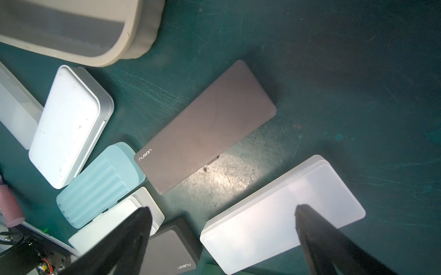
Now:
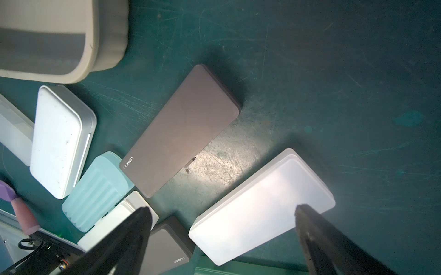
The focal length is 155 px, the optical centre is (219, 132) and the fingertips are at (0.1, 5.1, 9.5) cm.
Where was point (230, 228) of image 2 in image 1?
[246, 234]
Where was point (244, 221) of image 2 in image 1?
[263, 228]
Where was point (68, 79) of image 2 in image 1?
[95, 62]
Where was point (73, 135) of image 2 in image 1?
[89, 120]
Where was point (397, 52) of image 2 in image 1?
[435, 70]
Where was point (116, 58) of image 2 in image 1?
[143, 49]
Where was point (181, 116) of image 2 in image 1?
[212, 111]
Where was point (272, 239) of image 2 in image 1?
[288, 250]
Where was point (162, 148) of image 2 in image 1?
[186, 142]
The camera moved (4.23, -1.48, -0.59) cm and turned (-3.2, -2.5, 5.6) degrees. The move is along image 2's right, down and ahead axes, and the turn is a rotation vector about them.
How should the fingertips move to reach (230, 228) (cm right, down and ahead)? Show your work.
Same point in image 1: (246, 234)
Lens distortion: small
With the camera's turn undone = (246, 234) rotated by (3.2, 2.5, -5.6) degrees = (261, 220)
Disparity in x = 261 - 230 = 31 px
Pixels from centre = 261 - 219 = 42 px
Depth = (focal length * move right - pixels from centre * move ahead) / disparity = (155 * 4.23 - 42 * (-0.59)) / 31 = (655.65 - (-24.78)) / 31 = 680.43 / 31 = 21.9 cm
Right of the camera: about 1.5 cm
Down from the camera: about 12.7 cm
From the fingertips = (right, down, depth) - fingertips = (1.5, 12.7, 21.9) - (0.1, 5.1, 9.5) = (1.4, 7.6, 12.4) cm
Would closing now pinch that exact spot? no
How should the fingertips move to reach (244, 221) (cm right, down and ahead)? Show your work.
Same point in image 1: (263, 228)
Lens distortion: small
With the camera's turn undone = (263, 228) rotated by (3.2, 2.5, -5.6) degrees = (278, 213)
Disparity in x = 278 - 244 = 34 px
Pixels from centre = 278 - 219 = 59 px
Depth = (focal length * move right - pixels from centre * move ahead) / disparity = (155 * 4.23 - 59 * (-0.59)) / 34 = (655.65 - (-34.81)) / 34 = 690.46 / 34 = 20.3 cm
Right of the camera: about 3.3 cm
Down from the camera: about 11.0 cm
From the fingertips = (right, down, depth) - fingertips = (3.3, 11.0, 20.3) - (0.1, 5.1, 9.5) = (3.2, 5.9, 10.8) cm
Would closing now pinch that exact spot? no
